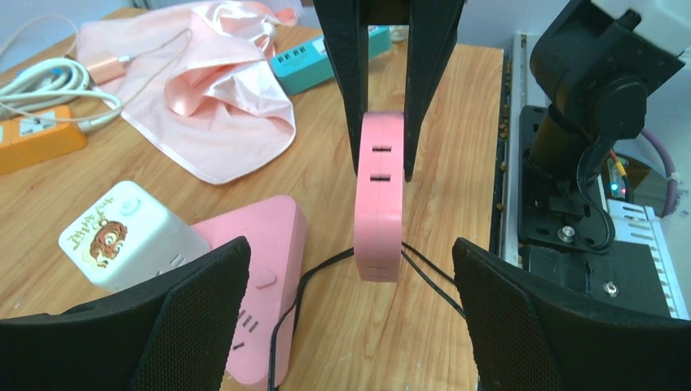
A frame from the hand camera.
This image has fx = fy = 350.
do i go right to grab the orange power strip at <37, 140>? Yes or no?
No.
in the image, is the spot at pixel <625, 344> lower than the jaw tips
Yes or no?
Yes.
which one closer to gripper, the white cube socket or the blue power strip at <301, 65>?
white cube socket
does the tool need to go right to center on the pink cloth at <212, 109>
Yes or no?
No.
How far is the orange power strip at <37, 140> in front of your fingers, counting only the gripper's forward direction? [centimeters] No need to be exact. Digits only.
20
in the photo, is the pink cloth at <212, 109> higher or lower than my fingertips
Higher.
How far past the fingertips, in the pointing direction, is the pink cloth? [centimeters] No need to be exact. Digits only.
27
